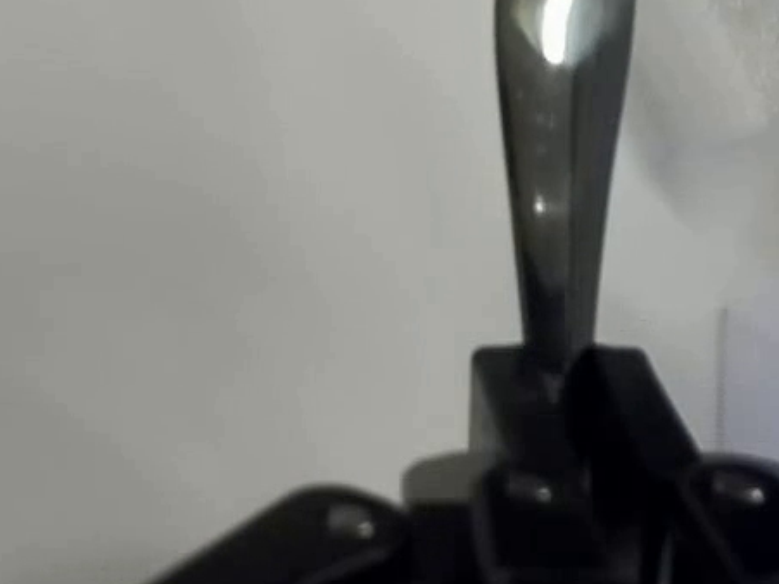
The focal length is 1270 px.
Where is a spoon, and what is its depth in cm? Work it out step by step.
Location: (563, 83)
Endpoints: (503, 141), (617, 141)
Span in pixels = 617 - 503 = 114 px
Real span ≈ 1.6 cm
Distance = focal length × real span / span in pixels = 1270 × 1.6 / 114 = 17.8 cm
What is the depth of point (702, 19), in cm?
32.5
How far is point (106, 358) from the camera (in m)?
0.205
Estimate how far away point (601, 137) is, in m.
0.177
